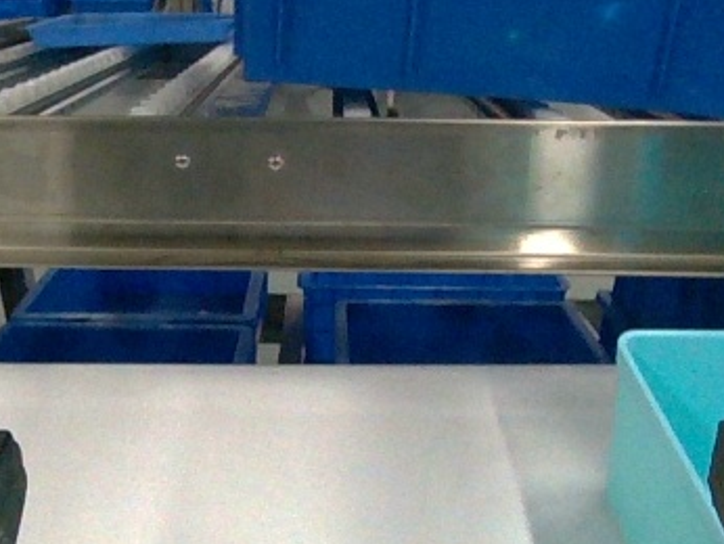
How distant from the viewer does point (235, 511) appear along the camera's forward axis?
18.45 inches

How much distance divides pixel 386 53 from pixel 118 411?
1.096 ft

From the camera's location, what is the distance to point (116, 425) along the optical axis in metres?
0.527

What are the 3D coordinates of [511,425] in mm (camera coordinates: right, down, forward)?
(94, 97, 542)

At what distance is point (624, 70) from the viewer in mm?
663

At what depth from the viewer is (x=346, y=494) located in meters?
0.483

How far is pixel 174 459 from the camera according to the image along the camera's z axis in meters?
0.504

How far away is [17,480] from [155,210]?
0.440 m

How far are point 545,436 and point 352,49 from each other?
321mm

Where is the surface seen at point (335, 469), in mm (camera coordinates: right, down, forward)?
(-16, 118, 502)

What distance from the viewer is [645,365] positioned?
1.553 ft

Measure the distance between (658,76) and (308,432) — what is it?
38.5 centimetres

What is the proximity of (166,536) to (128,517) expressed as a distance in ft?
0.089

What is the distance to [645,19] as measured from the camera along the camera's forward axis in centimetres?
64.4

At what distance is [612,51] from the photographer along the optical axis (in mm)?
657

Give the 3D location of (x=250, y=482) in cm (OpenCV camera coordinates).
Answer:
(-6.5, 12.2, 48.8)

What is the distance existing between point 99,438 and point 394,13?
0.375 m

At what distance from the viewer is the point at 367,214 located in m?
0.522
